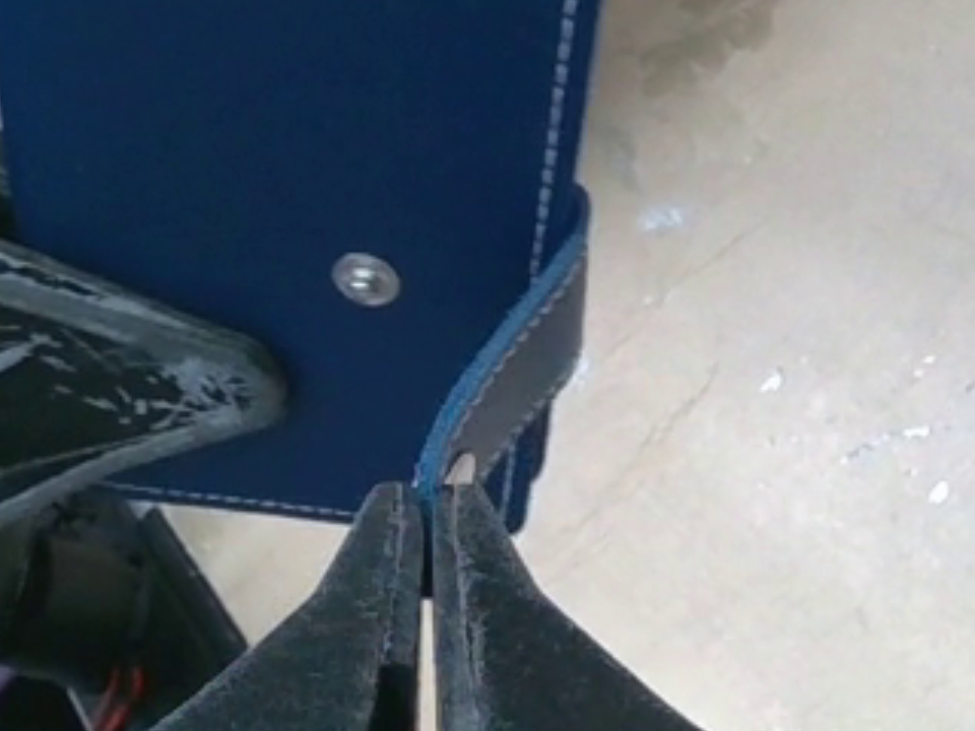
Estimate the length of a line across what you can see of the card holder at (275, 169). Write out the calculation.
True size ~ 7.4 cm
Opposite edges: (7, 153), (578, 188)
Size in the image = sqrt((578 - 7)**2 + (188 - 153)**2) = 572 px
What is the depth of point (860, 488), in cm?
43.4
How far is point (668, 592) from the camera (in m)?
0.463
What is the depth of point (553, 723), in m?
0.082
